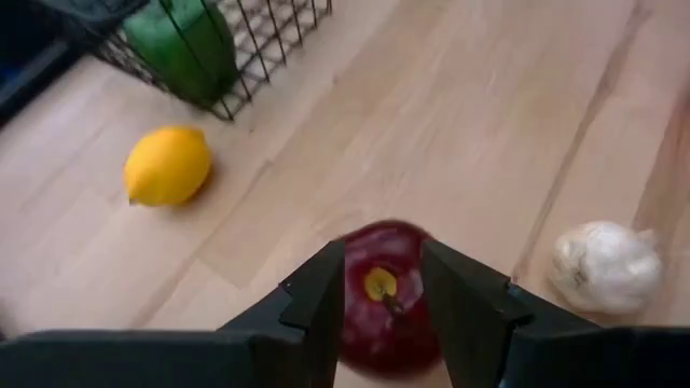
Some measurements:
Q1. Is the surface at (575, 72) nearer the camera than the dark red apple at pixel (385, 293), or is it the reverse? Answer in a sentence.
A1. When the surface at (575, 72) and the dark red apple at pixel (385, 293) are compared by distance to the camera, the closer is the dark red apple at pixel (385, 293).

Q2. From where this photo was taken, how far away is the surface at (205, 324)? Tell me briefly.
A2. The surface at (205, 324) is at a depth of 22.8cm.

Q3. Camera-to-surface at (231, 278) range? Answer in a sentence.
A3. The range from the camera to the surface at (231, 278) is 24.0cm.

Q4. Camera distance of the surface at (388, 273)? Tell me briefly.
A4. The surface at (388, 273) is at a depth of 14.2cm.

